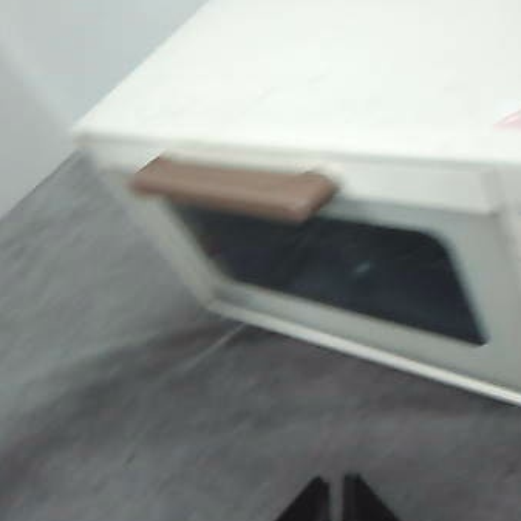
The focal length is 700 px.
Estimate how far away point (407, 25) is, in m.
0.361
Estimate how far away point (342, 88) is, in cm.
34.5
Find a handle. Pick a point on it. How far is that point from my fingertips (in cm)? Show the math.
Where the fingertips would meet: at (338, 499), depth ≈ 12.3 cm
Handle: at (277, 195), depth ≈ 32.9 cm
Ahead = object depth − fingertip depth = 32.9 − 12.3 = 20.6 cm
Right of the fingertips ≈ -2.7 cm
Down from the fingertips ≈ -9.4 cm
Straight-line distance = √(ahead² + right² + down²) = √(20.6² + (-2.7)² + (-9.4)²) = 22.8 cm
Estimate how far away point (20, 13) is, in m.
1.337
